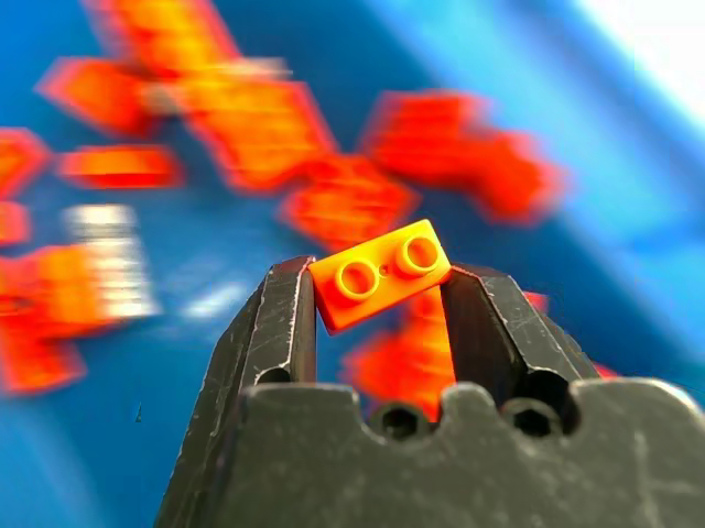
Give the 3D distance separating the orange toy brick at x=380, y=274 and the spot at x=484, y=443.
Straight line: 57 mm.

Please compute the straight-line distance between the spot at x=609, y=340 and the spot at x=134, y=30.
Around 205 mm.

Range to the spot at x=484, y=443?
I'd estimate 45 mm.

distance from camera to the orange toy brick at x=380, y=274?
About 100 mm.

